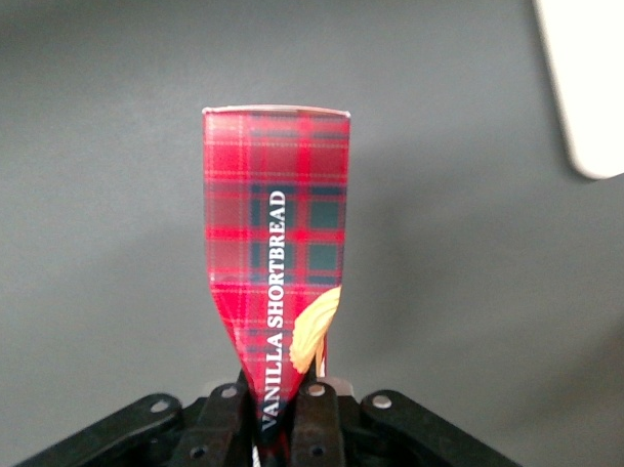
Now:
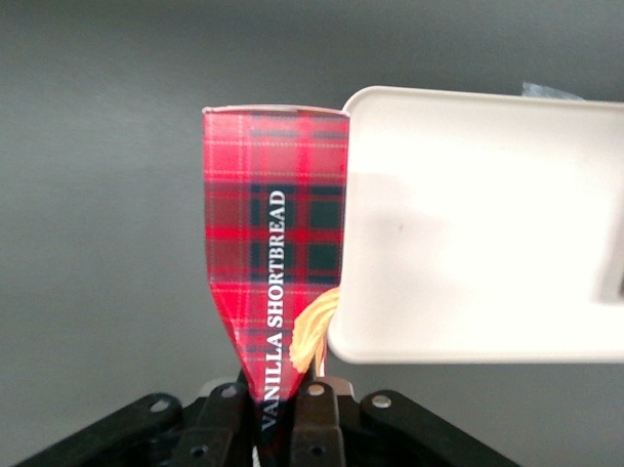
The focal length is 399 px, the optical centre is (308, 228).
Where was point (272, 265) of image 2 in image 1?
moved
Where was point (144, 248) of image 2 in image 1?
[383, 142]
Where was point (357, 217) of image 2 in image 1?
[567, 33]
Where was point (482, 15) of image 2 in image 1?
out of view
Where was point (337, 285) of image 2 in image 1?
moved
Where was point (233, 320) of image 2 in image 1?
moved
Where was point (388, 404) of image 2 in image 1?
on the gripper
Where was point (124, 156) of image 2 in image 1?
[339, 64]
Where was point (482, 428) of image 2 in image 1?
out of view
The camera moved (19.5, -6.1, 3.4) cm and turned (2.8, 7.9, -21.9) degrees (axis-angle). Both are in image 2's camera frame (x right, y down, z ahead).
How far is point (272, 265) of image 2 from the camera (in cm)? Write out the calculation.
In image 1: it moved, so can't triangulate
Estimated depth ≈ 10.8 cm
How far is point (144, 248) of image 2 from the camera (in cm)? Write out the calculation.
In image 1: (383, 142)
Lens distortion: small
Without the rotation = (383, 142) rotated by (-2.8, -7.9, 21.9) degrees = (350, 186)
Disparity in x = 350 - 144 = 206 px
Pixels from centre = 350 - 308 = 42 px
Depth = (focal length × move right - pixels from centre × move ahead) / disparity = (399 × 19.5 - 42 × 3.4) / 206 = (7780.5 - 142.8) / 206 = 7637.7 / 206 = 37.1 cm
